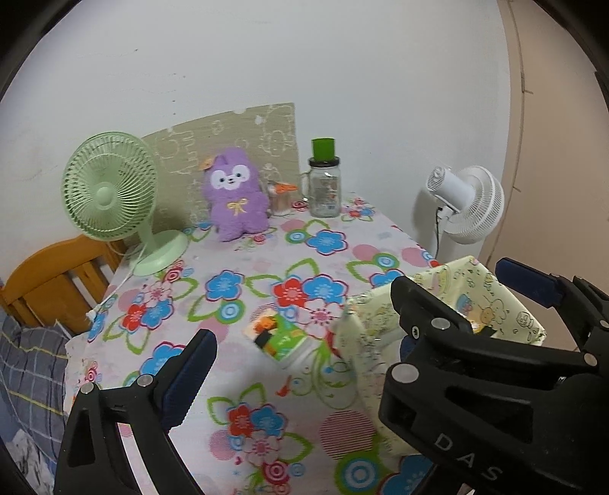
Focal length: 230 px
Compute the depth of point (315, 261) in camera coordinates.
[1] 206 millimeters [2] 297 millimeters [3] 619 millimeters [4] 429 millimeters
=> [4]
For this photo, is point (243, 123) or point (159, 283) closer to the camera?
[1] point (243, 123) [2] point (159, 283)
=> [2]
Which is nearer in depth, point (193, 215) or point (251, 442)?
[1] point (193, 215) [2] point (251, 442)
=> [2]
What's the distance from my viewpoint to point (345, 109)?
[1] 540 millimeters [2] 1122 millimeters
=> [1]
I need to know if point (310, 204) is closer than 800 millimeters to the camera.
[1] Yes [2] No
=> [1]
